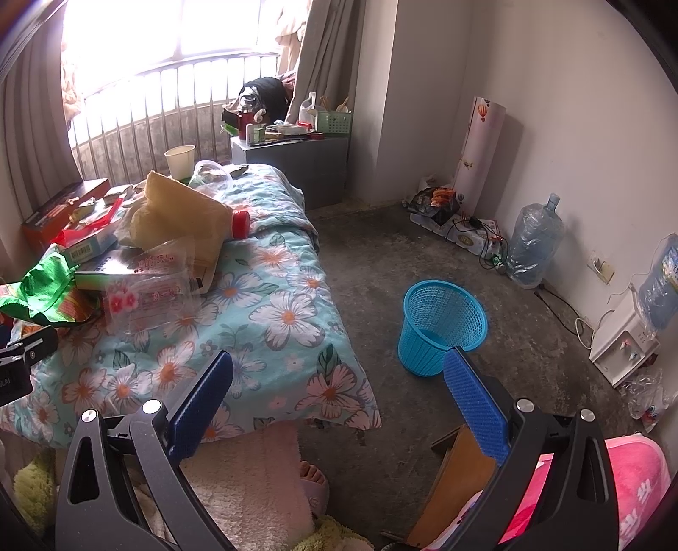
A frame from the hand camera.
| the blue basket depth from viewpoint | 816 millimeters |
